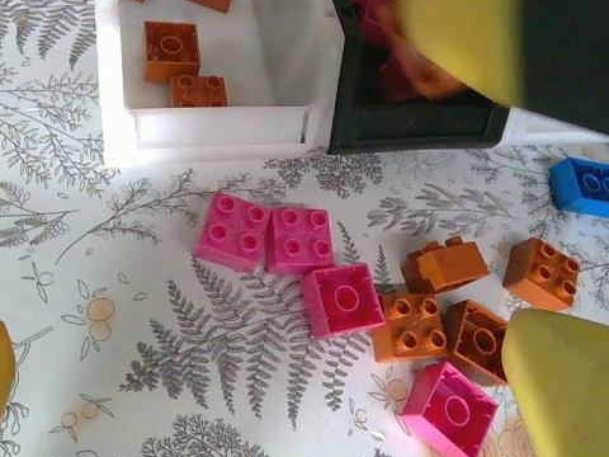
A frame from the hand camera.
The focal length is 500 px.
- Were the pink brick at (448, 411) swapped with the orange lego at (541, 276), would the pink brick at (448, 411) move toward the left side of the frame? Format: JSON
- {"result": "no"}
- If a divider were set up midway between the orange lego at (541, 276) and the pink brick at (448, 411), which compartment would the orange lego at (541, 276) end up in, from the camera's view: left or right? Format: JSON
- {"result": "right"}
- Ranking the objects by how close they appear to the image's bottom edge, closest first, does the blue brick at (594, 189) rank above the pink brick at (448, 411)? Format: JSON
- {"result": "no"}
